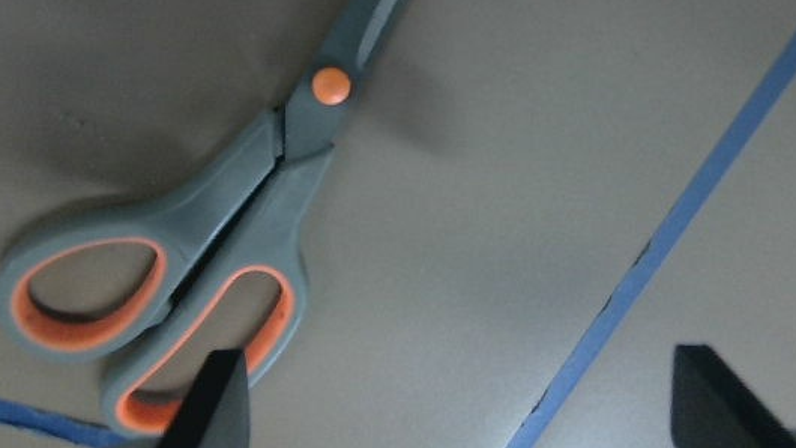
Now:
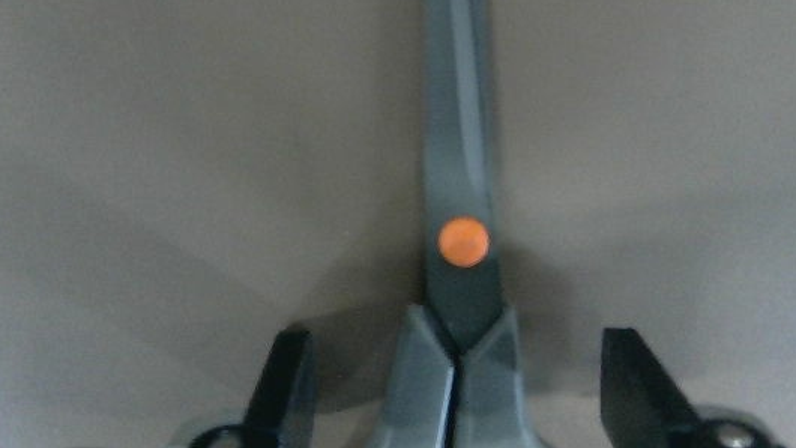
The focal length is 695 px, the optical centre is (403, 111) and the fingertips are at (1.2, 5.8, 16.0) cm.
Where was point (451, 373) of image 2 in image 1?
[269, 169]
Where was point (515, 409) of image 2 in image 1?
[297, 215]
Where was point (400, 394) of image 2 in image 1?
[228, 163]
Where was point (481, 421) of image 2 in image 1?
[271, 210]
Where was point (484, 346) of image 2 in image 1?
[302, 166]
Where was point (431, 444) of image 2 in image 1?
[229, 206]
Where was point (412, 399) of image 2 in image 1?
[233, 170]
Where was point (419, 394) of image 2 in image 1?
[240, 170]
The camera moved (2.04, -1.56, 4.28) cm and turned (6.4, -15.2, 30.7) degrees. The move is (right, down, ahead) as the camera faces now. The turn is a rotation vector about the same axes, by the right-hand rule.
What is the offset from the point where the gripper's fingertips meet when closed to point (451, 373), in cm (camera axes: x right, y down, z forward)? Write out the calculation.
Match in image 1: (269, 169)
Lens distortion: small
Without the rotation = (269, 169) rotated by (-6.4, 15.2, -30.7) degrees = (515, 257)
Parallax in y = 257 − 373 = -116 px
Pixels from centre = 257 − 111 = 146 px
Depth = (focal length × move down − pixels from centre × move ahead) ÷ parallax = (695 × (-1.56) − 146 × 4.28) ÷ (-116) = (-1084.2 − 624.88) ÷ (-116) = -1709.08 ÷ (-116) = 14.7 cm
Right of the camera = (x − centre x) × depth ÷ focal length = (451 − 403) × 14.7 ÷ 695 = 1.0 cm
Down from the camera = (y − centre y) × depth ÷ focal length = (373 − 111) × 14.7 ÷ 695 = 5.5 cm
From the fingertips = (right, down, depth) − fingertips = (1.0, 5.5, 14.7) − (1.2, 5.8, 16.0) = (-0.2, -0.3, -1.3) cm
Would the fingertips close on that exact spot? yes
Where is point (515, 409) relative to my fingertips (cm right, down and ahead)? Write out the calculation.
Match in image 1: (297, 215)
Lens distortion: small
Without the rotation = (297, 215) rotated by (-6.4, 15.2, -30.7) degrees = (565, 286)
Parallax in y = 286 − 409 = -123 px
Pixels from centre = 286 − 111 = 175 px
Depth = (focal length × move down − pixels from centre × move ahead) ÷ parallax = (695 × (-1.56) − 175 × 4.28) ÷ (-123) = (-1084.2 − 749) ÷ (-123) = -1833.2 ÷ (-123) = 14.9 cm
Right of the camera = (x − centre x) × depth ÷ focal length = (515 − 403) × 14.9 ÷ 695 = 2.4 cm
Down from the camera = (y − centre y) × depth ÷ focal length = (409 − 111) × 14.9 ÷ 695 = 6.4 cm
From the fingertips = (right, down, depth) − fingertips = (2.4, 6.4, 14.9) − (1.2, 5.8, 16.0) = (1.2, 0.6, -1.1) cm
Would the fingertips close on that exact spot? yes
